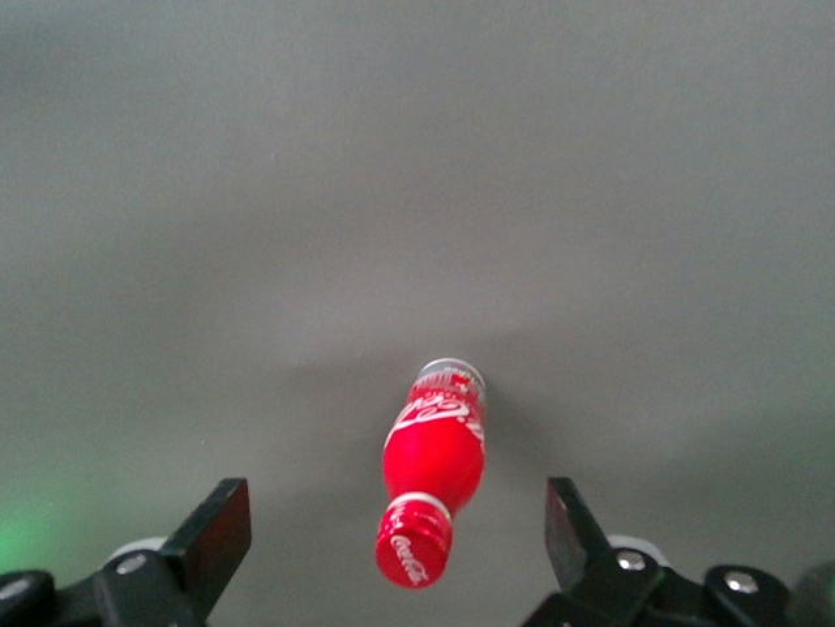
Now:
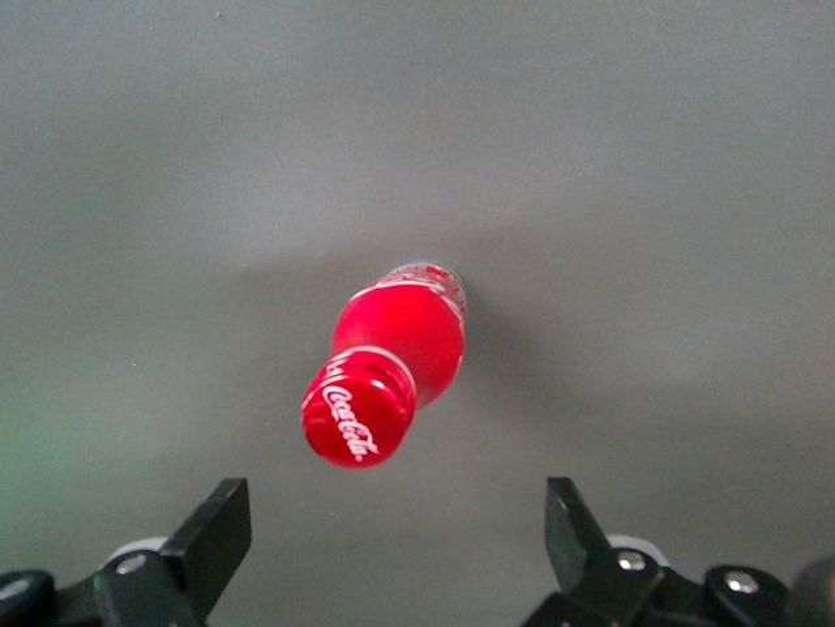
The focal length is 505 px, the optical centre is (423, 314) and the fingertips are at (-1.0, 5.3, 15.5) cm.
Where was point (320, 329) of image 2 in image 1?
[361, 415]
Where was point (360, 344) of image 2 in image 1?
[411, 487]
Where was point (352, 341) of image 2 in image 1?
[404, 481]
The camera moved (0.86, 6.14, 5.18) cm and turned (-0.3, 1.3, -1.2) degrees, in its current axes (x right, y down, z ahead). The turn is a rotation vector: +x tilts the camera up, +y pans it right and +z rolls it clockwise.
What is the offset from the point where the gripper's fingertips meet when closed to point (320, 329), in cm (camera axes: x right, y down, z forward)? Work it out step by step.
In image 1: (361, 415)
Lens distortion: small
Without the rotation = (361, 415) rotated by (0.3, -1.3, 1.2) degrees = (347, 411)
Shift in y = 411 - 329 = 82 px
Pixels from centre = 411 - 314 = 97 px
Depth = (focal length × move down - pixels from centre × move ahead) / shift = (505 × 6.14 - 97 × 5.18) / 82 = (3100.7 - 502.46) / 82 = 2598.24 / 82 = 31.7 cm
Right of the camera = (x - centre x) × depth / focal length = (320 - 423) × 31.7 / 505 = -6.5 cm
Down from the camera = (y - centre y) × depth / focal length = (329 - 314) × 31.7 / 505 = 0.9 cm
From the fingertips = (right, down, depth) - fingertips = (-6.5, 0.9, 31.7) - (-1.0, 5.3, 15.5) = (-5.5, -4.4, 16.2) cm
Between the fingers? no
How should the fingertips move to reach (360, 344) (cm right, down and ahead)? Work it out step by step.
In image 1: (411, 487)
Lens distortion: small
Without the rotation = (411, 487) rotated by (0.3, -1.3, 1.2) degrees = (396, 484)
Shift in y = 484 - 344 = 140 px
Pixels from centre = 484 - 314 = 170 px
Depth = (focal length × move down - pixels from centre × move ahead) / shift = (505 × 6.14 - 170 × 5.18) / 140 = (3100.7 - 880.6) / 140 = 2220.1 / 140 = 15.9 cm
Right of the camera = (x - centre x) × depth / focal length = (360 - 423) × 15.9 / 505 = -2.0 cm
Down from the camera = (y - centre y) × depth / focal length = (344 - 314) × 15.9 / 505 = 0.9 cm
From the fingertips = (right, down, depth) - fingertips = (-2.0, 0.9, 15.9) - (-1.0, 5.3, 15.5) = (-1.0, -4.4, 0.4) cm
Between the fingers? no
